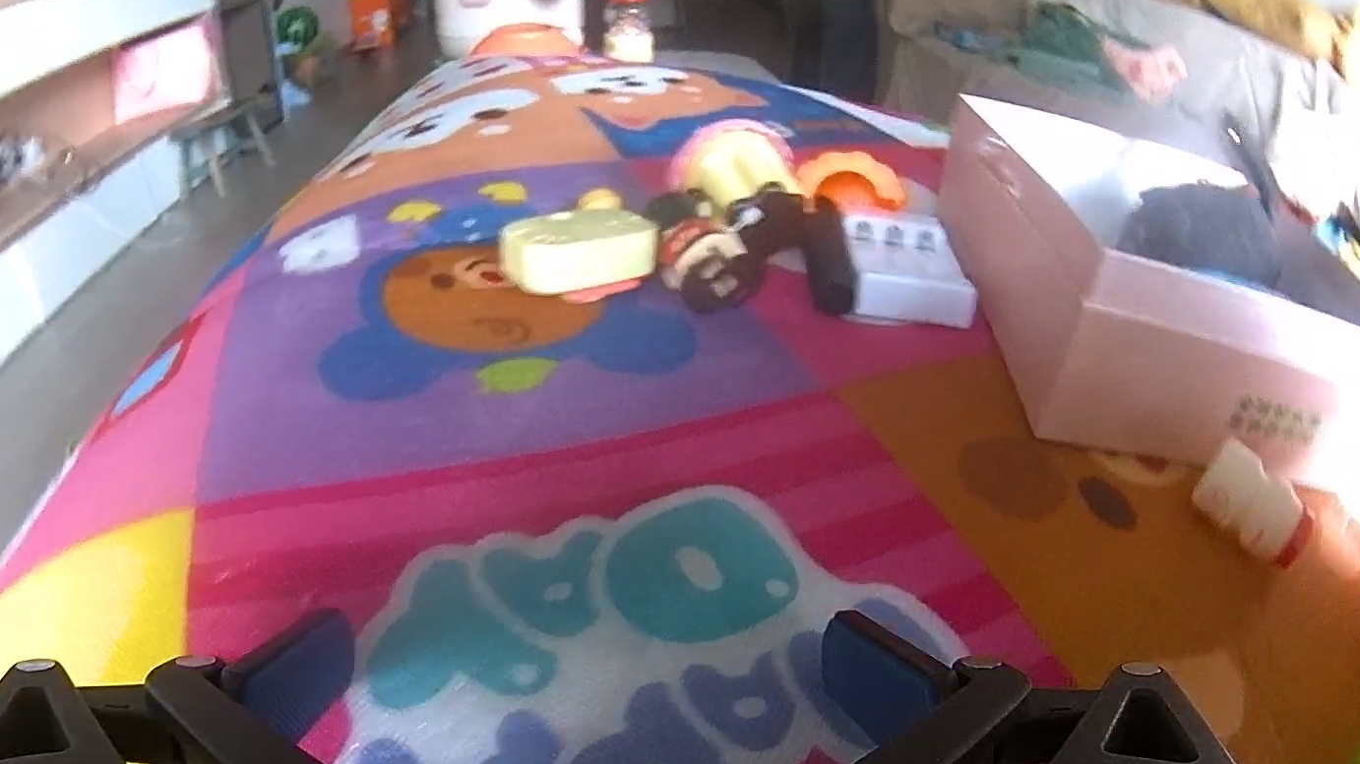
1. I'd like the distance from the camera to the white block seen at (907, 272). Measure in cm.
25.7 centimeters from the camera.
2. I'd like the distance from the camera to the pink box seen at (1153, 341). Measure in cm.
16.9 centimeters from the camera.
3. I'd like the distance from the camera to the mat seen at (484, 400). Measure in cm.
22.0 centimeters from the camera.
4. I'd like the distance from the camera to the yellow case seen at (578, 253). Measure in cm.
25.2 centimeters from the camera.
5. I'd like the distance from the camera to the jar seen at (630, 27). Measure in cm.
111.1 centimeters from the camera.
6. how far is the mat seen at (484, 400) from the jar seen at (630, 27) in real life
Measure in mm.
Straight line: 1131 millimeters.
